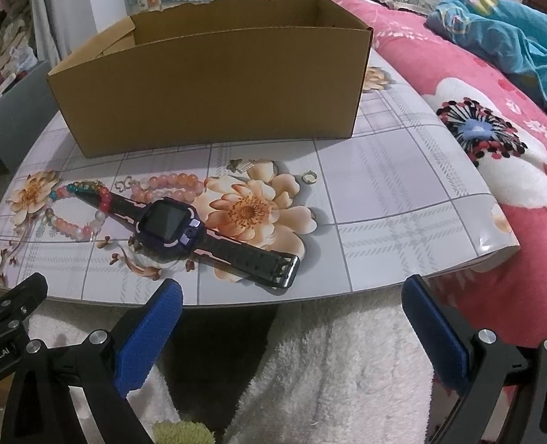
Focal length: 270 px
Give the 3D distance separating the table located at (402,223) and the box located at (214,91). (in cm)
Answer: 18.4 centimeters
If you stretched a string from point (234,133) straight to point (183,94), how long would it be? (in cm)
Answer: 6.2 centimeters
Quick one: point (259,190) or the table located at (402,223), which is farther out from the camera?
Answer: Point (259,190)
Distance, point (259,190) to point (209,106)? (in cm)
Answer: 8.7 centimeters
